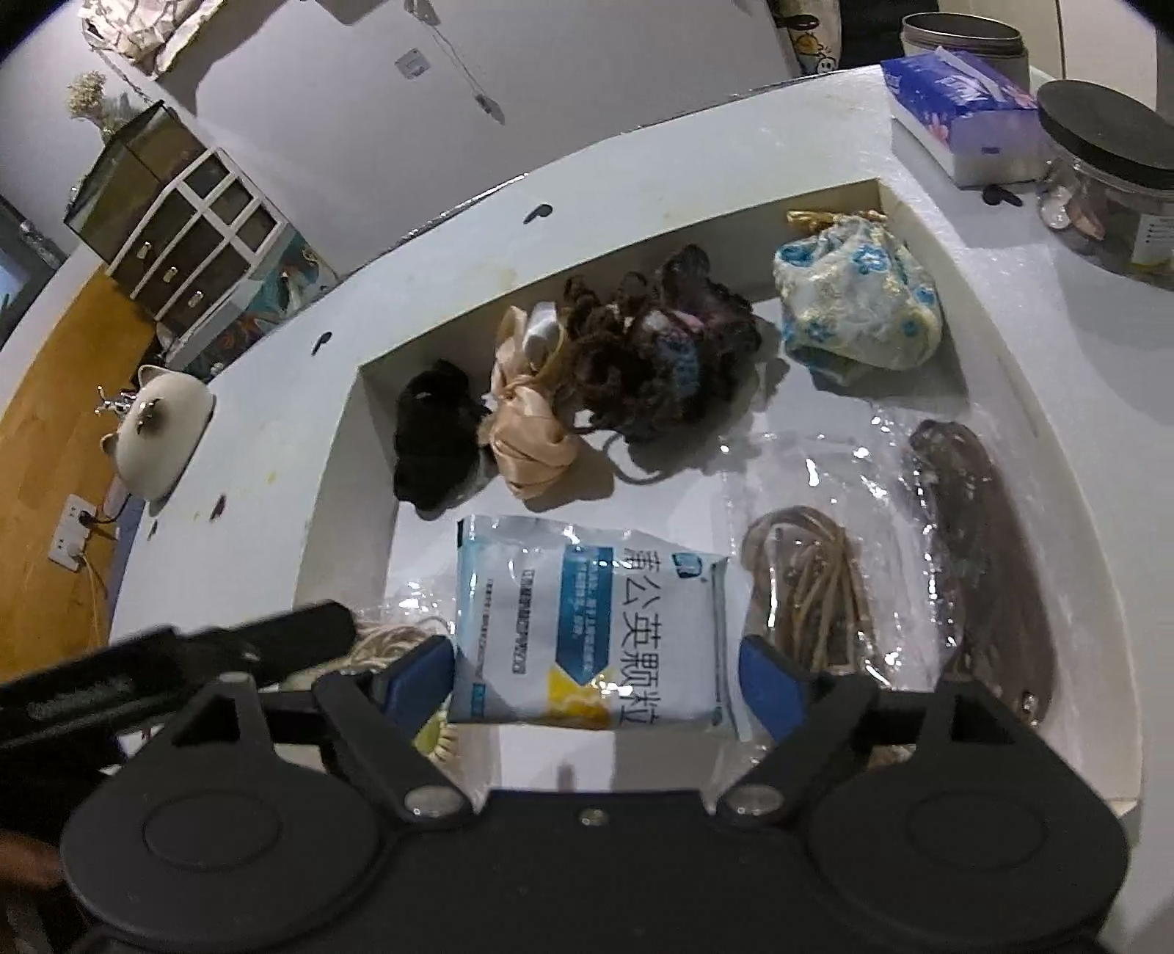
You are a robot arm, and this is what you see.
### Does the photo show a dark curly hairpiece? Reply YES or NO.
YES

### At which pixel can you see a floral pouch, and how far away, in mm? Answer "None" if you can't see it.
(854, 299), 182 mm

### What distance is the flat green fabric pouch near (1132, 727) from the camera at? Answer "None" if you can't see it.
None

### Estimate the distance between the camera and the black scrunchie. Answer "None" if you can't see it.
About 271 mm

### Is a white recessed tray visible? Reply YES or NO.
YES

